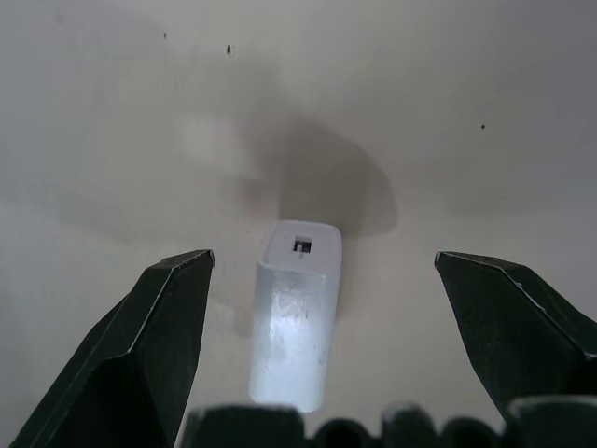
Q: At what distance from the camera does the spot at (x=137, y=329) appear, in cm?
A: around 6.2 centimetres
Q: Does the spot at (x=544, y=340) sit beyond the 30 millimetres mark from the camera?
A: yes
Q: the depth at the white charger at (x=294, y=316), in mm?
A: around 106 millimetres
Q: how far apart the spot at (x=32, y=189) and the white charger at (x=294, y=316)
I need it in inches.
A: around 4.0 inches
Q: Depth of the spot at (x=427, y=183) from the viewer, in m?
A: around 0.118 metres
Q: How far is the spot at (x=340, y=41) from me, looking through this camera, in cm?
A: around 10.4 centimetres
